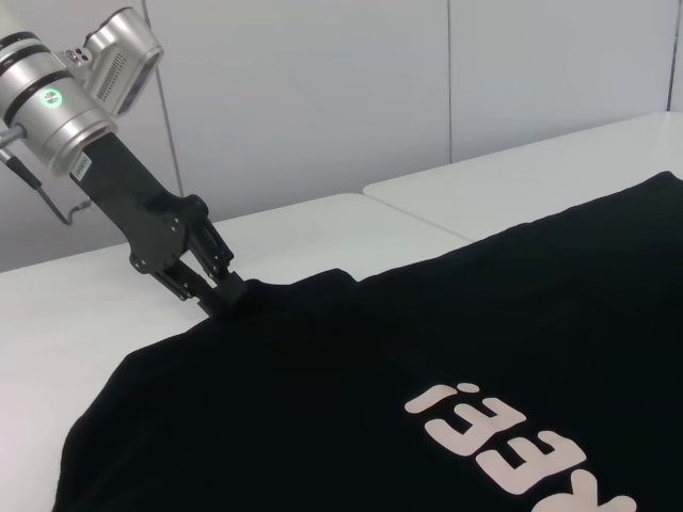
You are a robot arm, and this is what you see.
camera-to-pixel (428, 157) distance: 95.1 cm
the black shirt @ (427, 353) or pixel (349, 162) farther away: pixel (349, 162)
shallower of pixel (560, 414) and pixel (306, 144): pixel (560, 414)
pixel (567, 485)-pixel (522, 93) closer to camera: pixel (567, 485)
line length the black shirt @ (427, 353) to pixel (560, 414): 10.1 cm
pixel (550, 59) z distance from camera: 97.2 cm
